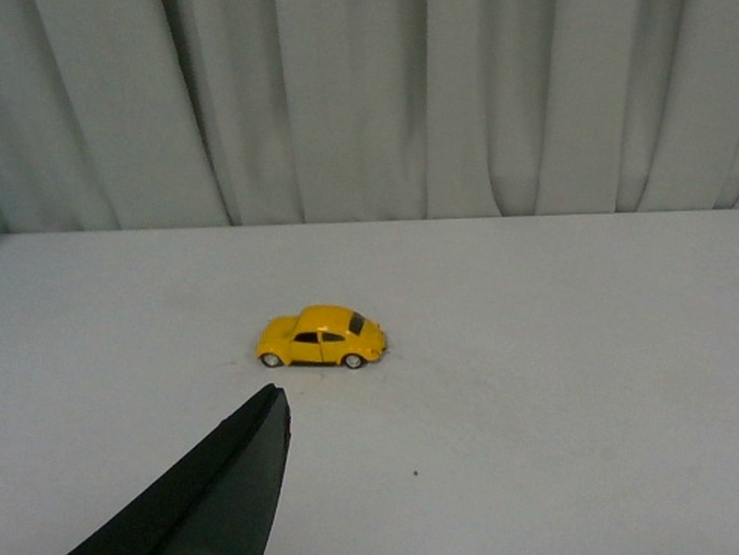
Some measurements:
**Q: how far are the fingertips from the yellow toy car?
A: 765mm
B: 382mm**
B: 382mm

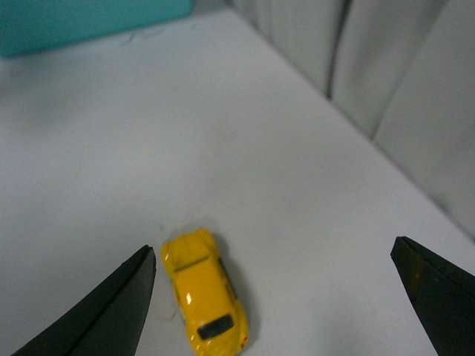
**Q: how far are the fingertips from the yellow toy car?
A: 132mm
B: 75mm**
A: 132mm

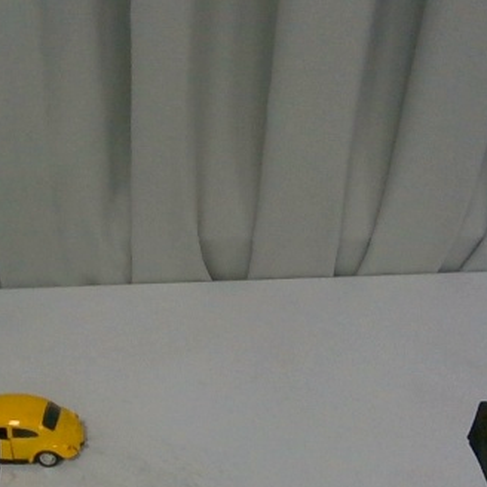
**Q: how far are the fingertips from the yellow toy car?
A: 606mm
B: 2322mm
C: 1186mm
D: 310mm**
D: 310mm

